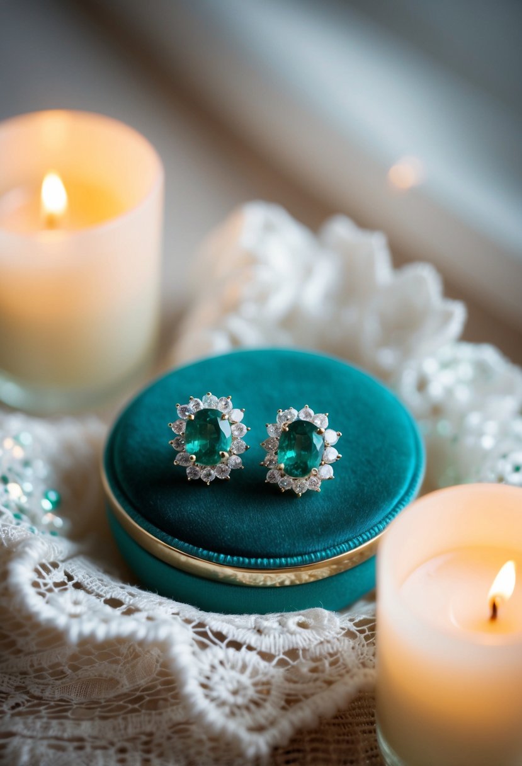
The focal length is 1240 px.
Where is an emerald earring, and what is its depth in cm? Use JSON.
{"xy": [300, 450], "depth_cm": 24.3}
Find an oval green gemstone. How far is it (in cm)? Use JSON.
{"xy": [208, 436], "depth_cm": 24.6}
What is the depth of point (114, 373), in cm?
30.1
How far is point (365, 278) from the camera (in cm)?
30.9
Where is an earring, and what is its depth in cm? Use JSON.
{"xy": [209, 437], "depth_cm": 24.6}
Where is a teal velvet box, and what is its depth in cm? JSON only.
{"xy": [248, 510], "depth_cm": 24.4}
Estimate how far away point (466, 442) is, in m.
0.269
